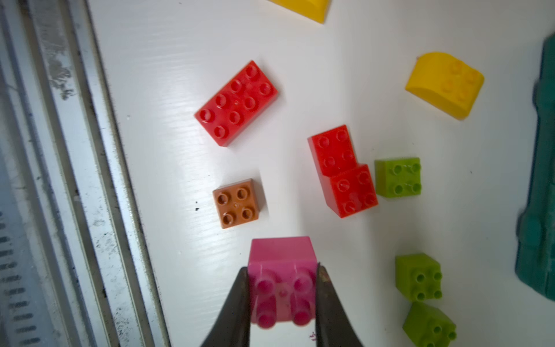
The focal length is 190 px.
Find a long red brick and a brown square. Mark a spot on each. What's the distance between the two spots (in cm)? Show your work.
Long red brick: at (237, 101), depth: about 15.7 cm
Brown square: at (237, 202), depth: about 16.1 cm
Difference in the image plane: about 7.7 cm
Depth difference = 16.1 - 15.7 = 0.4 cm
Total distance = sqrt(difference in the image plane^2 + depth difference^2) = sqrt(7.7^2 + 0.4^2) = 7.7 cm
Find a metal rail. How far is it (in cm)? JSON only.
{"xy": [75, 180], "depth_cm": 16.6}
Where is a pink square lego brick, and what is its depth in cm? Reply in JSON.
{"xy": [280, 255], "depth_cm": 9.2}
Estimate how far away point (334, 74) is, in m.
0.177
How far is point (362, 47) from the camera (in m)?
0.177
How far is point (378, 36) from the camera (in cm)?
17.7
